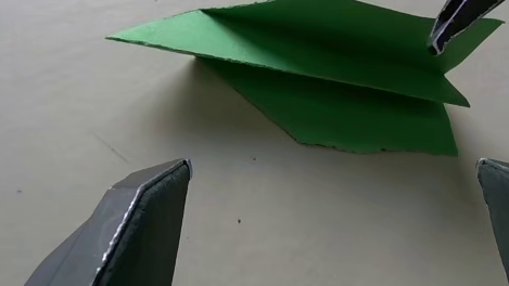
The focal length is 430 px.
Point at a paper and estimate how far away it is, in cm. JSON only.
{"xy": [341, 70], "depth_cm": 19.1}
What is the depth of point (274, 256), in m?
0.148
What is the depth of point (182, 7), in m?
0.195
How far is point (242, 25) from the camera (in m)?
0.183
